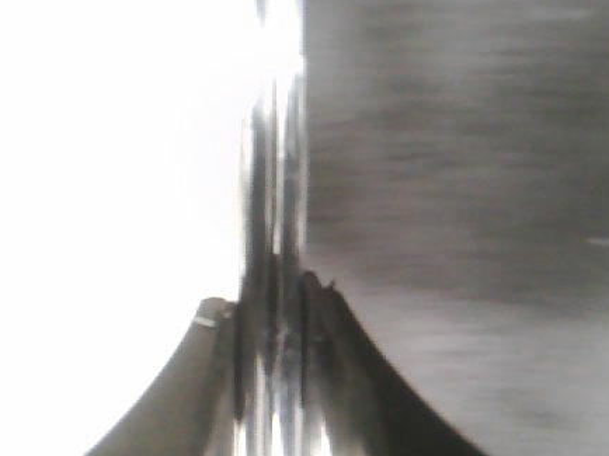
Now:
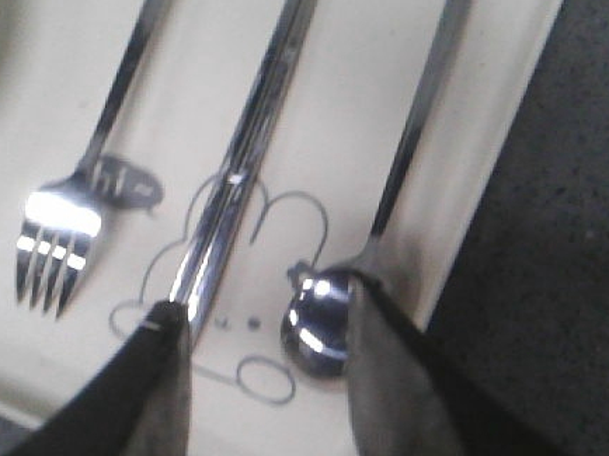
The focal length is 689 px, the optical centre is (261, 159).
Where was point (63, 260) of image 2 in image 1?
out of view
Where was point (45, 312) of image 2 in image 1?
out of view
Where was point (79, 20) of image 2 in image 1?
out of view
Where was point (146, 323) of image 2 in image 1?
on the gripper
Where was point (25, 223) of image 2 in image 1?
out of view
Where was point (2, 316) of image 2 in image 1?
out of view
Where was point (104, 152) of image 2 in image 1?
out of view
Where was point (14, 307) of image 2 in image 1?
out of view
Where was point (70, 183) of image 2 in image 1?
out of view
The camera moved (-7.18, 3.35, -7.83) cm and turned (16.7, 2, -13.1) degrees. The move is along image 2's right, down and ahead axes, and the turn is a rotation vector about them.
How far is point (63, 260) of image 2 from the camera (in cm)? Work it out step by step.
Match in image 1: out of view, so can't triangulate
Estimated depth ≈ 22.9 cm
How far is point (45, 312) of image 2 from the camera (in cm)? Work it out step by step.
Match in image 1: out of view, so can't triangulate
Estimated depth ≈ 23.7 cm
